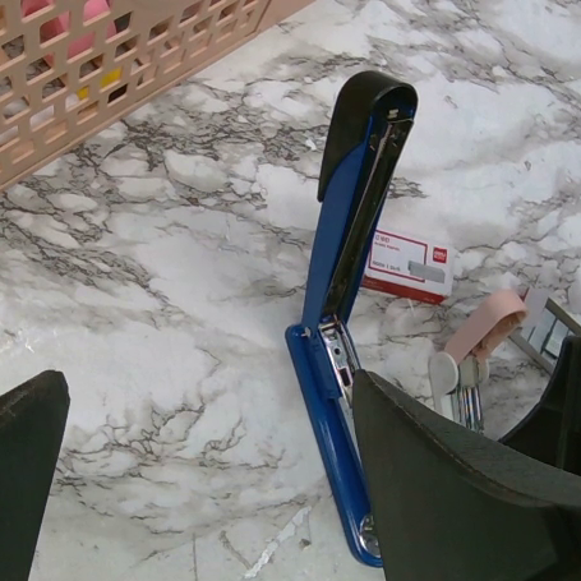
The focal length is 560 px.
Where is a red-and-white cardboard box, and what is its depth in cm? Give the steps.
Position in the image: (407, 267)
Opposite edges: (404, 296), (418, 239)
Apparent size = sqrt((418 - 404)**2 + (296 - 239)**2) = 59 px
Actual size ~ 3.9 cm
Distance = focal length * actual size / apparent size = 560 * 3.9 / 59 = 37.0 cm
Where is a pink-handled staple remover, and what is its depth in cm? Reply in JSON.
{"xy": [457, 364], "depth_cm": 34.5}
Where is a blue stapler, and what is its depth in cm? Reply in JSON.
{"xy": [378, 101], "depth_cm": 21.7}
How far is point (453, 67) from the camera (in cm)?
41.8
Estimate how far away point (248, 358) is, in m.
0.330
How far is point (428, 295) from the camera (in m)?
0.364
